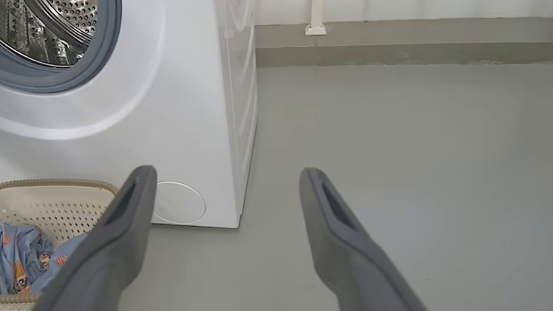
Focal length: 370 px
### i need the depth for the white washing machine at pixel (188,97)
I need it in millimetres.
Roughly 485 millimetres

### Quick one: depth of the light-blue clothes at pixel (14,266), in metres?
Roughly 0.54 metres

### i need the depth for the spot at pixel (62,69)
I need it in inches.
Roughly 21 inches

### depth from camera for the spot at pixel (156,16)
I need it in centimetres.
Roughly 43 centimetres

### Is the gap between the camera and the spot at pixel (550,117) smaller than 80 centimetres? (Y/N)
N

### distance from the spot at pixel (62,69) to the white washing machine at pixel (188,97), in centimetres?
Roughly 23 centimetres

